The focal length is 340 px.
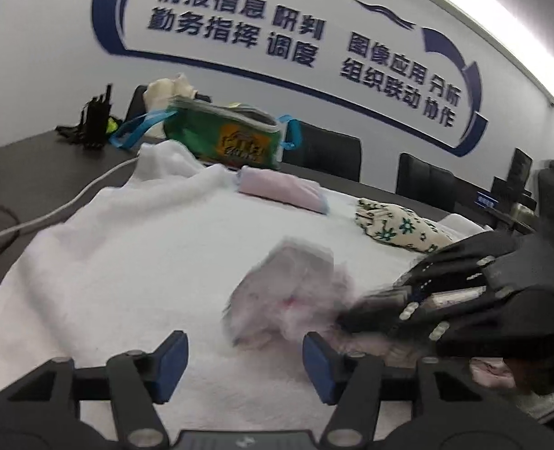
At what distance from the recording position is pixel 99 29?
209.4 cm

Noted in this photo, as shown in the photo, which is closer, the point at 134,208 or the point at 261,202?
the point at 134,208

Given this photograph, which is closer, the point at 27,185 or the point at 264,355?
the point at 264,355

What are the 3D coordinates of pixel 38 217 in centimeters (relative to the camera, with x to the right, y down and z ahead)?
(-25.5, -1.4, 30.3)

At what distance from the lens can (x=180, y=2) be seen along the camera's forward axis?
218.5cm

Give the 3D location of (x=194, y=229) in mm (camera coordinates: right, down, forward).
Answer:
(-95, 4, 387)

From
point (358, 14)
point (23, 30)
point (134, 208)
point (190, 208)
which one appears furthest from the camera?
point (358, 14)

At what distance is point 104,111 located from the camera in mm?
700

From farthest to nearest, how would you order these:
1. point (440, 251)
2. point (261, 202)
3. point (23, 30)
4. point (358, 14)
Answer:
point (358, 14) → point (23, 30) → point (261, 202) → point (440, 251)

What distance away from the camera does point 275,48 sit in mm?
2501

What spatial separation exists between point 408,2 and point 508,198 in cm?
201.6

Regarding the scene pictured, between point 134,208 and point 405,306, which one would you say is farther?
point 134,208

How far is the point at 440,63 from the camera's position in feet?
9.26

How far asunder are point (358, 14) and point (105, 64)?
213.2 cm

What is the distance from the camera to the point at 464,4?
249.8 centimetres

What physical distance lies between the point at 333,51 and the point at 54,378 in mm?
3012

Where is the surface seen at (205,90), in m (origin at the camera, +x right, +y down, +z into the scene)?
(-0.544, -1.069, 2.501)

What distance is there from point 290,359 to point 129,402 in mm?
164

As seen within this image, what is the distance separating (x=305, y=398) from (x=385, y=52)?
316.7cm

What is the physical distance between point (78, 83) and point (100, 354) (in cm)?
277.3

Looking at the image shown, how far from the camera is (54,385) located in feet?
0.21

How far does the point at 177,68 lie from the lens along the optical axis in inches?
93.86

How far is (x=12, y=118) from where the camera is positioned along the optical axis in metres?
2.06
